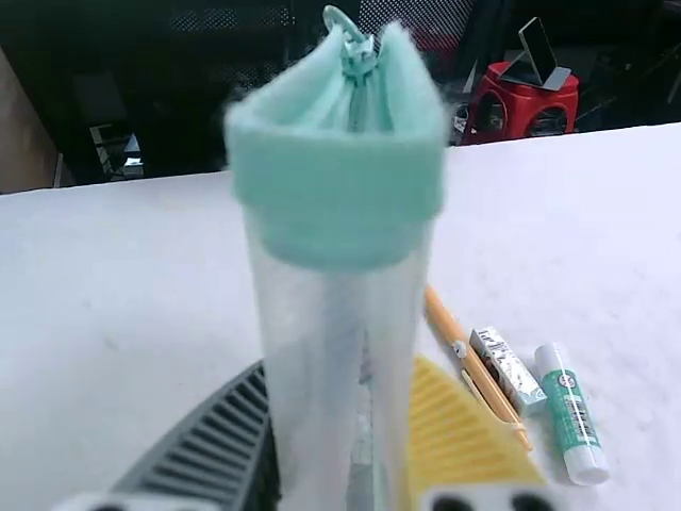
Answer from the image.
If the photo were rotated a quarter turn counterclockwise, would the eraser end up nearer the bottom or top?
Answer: top
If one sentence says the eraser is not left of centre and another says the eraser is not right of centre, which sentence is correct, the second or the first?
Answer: the first
